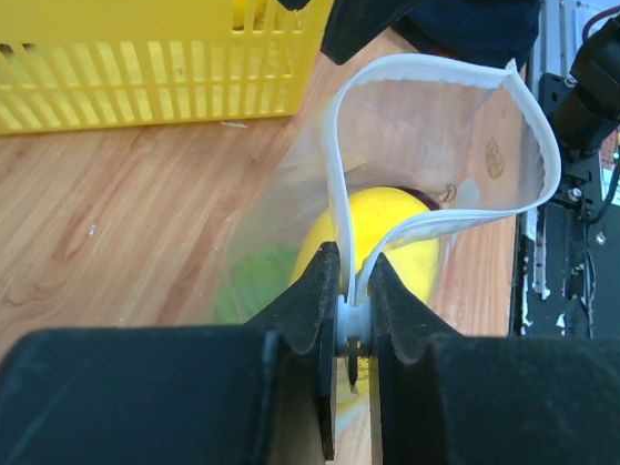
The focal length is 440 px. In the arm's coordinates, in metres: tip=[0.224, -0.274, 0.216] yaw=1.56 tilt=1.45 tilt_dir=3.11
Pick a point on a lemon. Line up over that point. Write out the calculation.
Lemon: at (371, 213)
Going straight down, the gripper lands at: (355, 256)
Offset right in the image ≈ 0.013 m
Offset up in the image ≈ 0.042 m
Image right, in the arm's axes = (cos(yaw), sin(yaw)) = (cos(1.56), sin(1.56)) = (0.011, 1.000)
Image up, in the arm's axes = (-sin(yaw), cos(yaw)) = (-1.000, 0.011)
Move = offset right * image right + offset up * image up = 0.013 * (0.011, 1.000) + 0.042 * (-1.000, 0.011) = (-0.042, 0.013) m
New position = tip + move = (0.224, -0.274) + (-0.042, 0.013) = (0.182, -0.261) m
Distance to move = sqrt((-0.042)^2 + 0.013^2) = 0.044 m
Lined up before moving (within 0.02 m)? 0.044 >= 0.02, so no
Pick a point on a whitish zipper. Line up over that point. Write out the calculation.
Whitish zipper: at (428, 64)
Going straight down, the gripper lands at: (355, 256)
Offset right in the image ≈ 0.031 m
Offset up in the image ≈ 0.099 m
Image right, in the arm's axes = (cos(yaw), sin(yaw)) = (cos(1.56), sin(1.56)) = (0.011, 1.000)
Image up, in the arm's axes = (-sin(yaw), cos(yaw)) = (-1.000, 0.011)
Move = offset right * image right + offset up * image up = 0.031 * (0.011, 1.000) + 0.099 * (-1.000, 0.011) = (-0.099, 0.032) m
New position = tip + move = (0.224, -0.274) + (-0.099, 0.032) = (0.125, -0.242) m
Distance to move = sqrt((-0.099)^2 + 0.032^2) = 0.104 m
Lined up before moving (within 0.02 m)? 0.104 >= 0.02, so no
